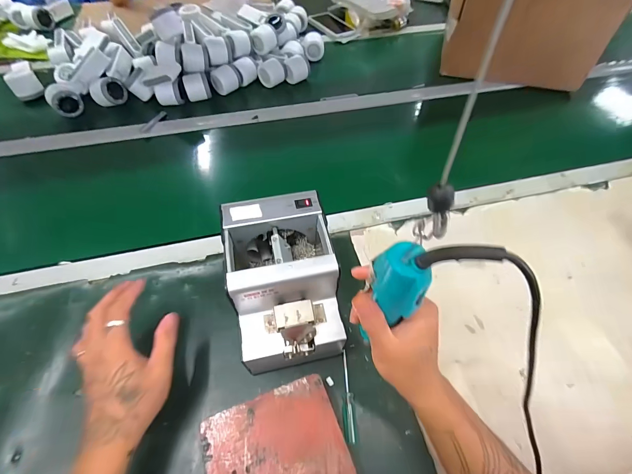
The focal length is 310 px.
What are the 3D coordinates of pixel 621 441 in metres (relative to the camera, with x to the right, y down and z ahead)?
(0.372, 0.249, 0.382)

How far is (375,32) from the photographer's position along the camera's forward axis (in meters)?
0.990

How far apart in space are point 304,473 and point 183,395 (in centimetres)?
18.0

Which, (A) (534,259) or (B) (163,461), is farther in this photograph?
(A) (534,259)

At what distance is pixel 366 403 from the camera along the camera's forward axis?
0.397 meters

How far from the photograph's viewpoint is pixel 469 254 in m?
0.205

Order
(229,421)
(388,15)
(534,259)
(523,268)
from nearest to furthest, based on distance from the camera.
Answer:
1. (523,268)
2. (229,421)
3. (534,259)
4. (388,15)

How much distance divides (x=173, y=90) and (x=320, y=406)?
73.6 cm

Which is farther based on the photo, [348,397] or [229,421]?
[348,397]

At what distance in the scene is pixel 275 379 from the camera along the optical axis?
419 mm

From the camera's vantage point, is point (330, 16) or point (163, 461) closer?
point (163, 461)

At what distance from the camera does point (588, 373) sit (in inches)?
16.69

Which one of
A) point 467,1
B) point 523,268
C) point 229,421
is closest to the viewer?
point 523,268

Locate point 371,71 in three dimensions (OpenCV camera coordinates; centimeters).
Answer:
(18.5, -54.9, 104.3)

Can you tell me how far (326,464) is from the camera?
0.333 meters

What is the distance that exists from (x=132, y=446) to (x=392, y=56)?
1.210 meters

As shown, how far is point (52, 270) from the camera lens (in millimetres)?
506

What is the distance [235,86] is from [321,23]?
1.426 feet

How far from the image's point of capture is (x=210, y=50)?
0.748 m

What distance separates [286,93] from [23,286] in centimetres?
69.7

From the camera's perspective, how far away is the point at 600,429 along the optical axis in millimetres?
389

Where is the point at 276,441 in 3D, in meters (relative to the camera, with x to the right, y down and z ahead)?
(-0.043, 0.222, 0.342)

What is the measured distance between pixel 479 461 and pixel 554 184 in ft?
1.791
